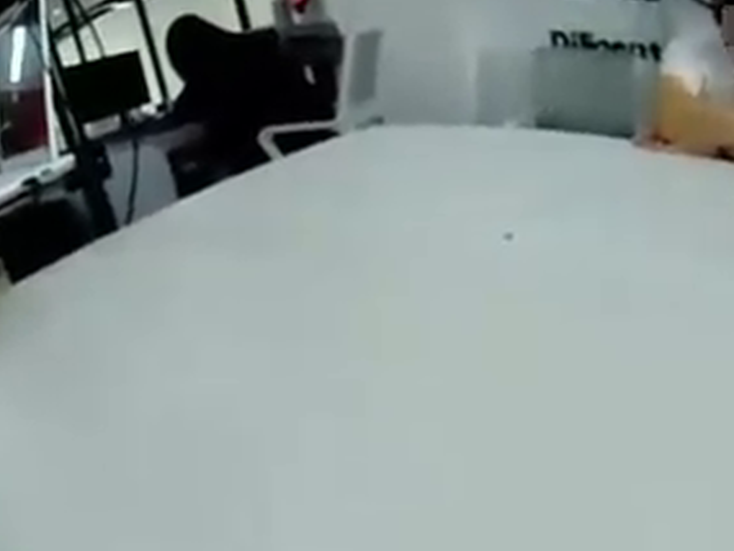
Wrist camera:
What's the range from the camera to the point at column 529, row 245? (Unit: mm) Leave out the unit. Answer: 465
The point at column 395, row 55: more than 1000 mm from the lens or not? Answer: Yes
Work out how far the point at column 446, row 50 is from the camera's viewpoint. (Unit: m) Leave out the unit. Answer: 2.337
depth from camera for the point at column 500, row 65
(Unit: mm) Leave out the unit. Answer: 2285
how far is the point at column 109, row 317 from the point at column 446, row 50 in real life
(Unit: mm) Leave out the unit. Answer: 2280
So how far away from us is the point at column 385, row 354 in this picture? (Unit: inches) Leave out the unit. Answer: 12.7
